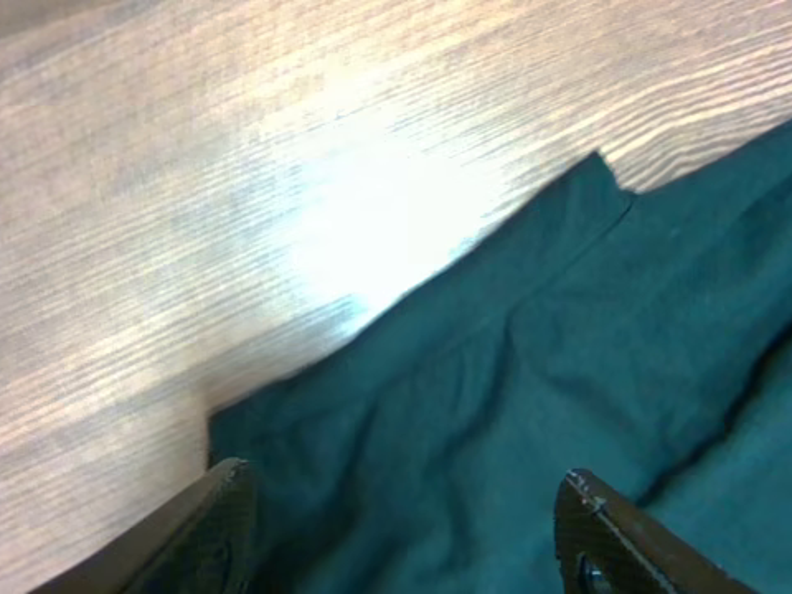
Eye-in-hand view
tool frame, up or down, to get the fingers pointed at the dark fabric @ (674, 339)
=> Down
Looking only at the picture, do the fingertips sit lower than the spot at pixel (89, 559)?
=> No
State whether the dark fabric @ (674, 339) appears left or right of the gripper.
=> Right
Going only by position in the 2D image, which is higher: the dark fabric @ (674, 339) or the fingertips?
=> The dark fabric @ (674, 339)
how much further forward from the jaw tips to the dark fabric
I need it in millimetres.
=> Approx. 144 mm
